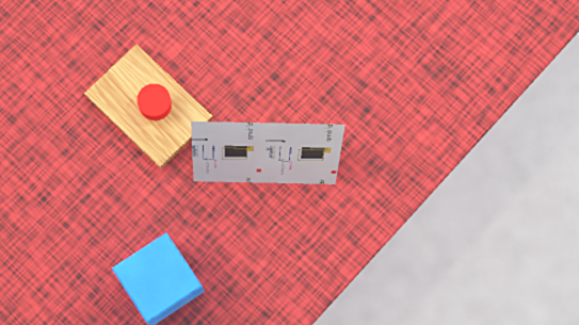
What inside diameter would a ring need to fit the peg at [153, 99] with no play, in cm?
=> 3
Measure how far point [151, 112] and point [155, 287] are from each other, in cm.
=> 17
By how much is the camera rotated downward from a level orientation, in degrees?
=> 76
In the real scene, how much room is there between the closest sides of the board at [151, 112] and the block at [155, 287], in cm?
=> 7
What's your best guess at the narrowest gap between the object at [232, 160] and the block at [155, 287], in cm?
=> 6
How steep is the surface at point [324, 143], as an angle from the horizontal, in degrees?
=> 62
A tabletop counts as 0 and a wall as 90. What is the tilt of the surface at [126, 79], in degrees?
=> 0
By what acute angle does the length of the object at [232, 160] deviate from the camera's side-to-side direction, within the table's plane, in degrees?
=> 0
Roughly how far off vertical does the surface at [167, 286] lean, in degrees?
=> 90
